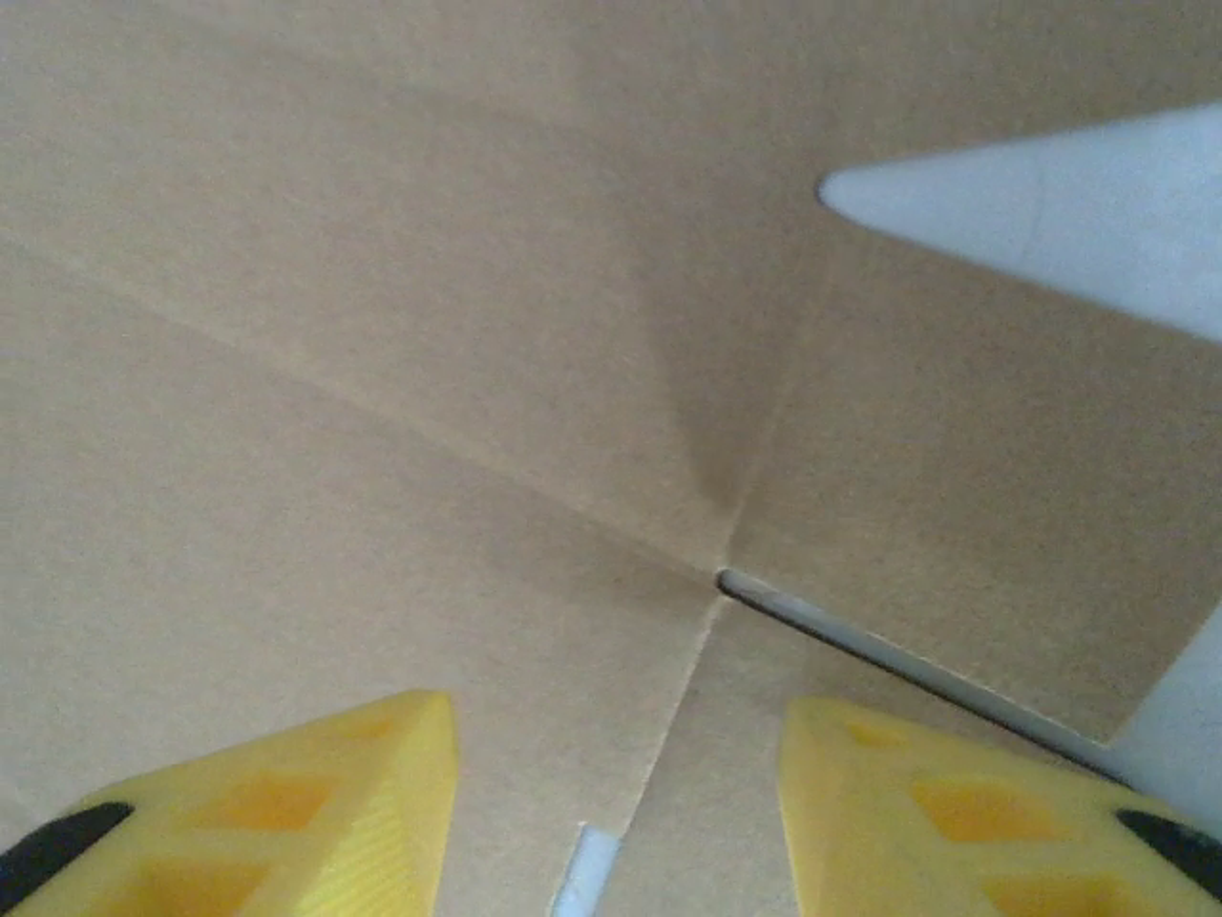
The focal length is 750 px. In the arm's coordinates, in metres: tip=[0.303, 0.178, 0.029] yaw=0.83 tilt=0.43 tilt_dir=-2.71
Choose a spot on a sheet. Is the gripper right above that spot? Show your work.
Sheet: at (382, 344)
Going straight down, the gripper lands at: (656, 668)
Offset right in the picture ≈ -0.043 m
Offset up in the picture ≈ 0.043 m
Picture right, in the arm's axes = (cos(yaw), sin(yaw)) = (cos(0.83), sin(0.83)) = (0.675, 0.738)
Picture up, in the arm's axes = (-sin(yaw), cos(yaw)) = (-0.738, 0.675)
Move = offset right × picture right + offset up × picture up = -0.043 × (0.675, 0.738) + 0.043 × (-0.738, 0.675) = (-0.061, -0.003) m
New position = tip + move = (0.303, 0.178) + (-0.061, -0.003) = (0.242, 0.175) m
Distance to move = √((-0.061)² + (-0.003)²) = 0.061 m
Lined up (within 0.02 m)? 0.061 ≥ 0.02, so no
